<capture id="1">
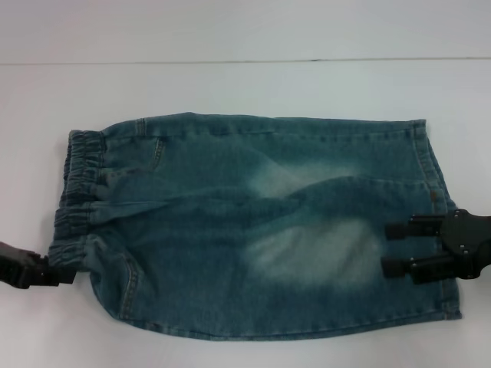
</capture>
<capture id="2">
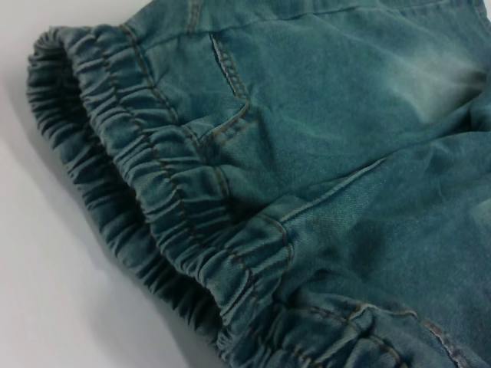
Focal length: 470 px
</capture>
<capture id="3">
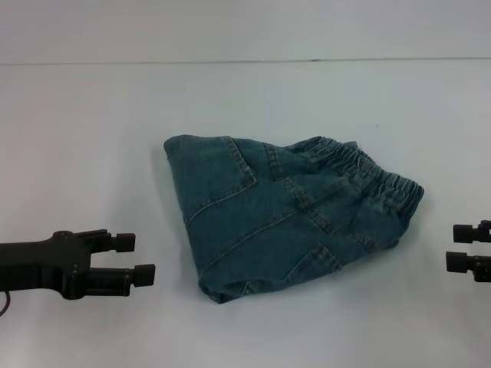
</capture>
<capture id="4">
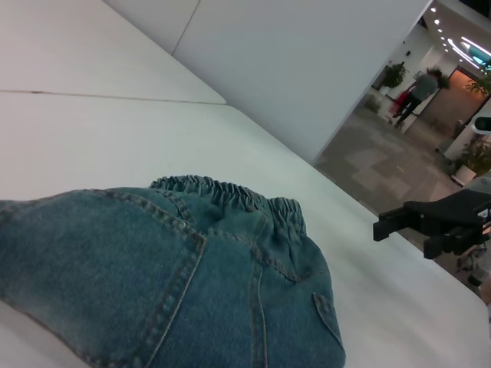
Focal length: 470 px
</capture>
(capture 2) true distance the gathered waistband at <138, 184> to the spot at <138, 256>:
34 millimeters
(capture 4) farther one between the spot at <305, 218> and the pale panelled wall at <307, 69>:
The pale panelled wall at <307, 69>
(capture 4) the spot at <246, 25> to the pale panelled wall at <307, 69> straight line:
152 millimeters
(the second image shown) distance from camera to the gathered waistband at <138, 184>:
214 millimeters
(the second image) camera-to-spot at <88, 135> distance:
230 millimeters
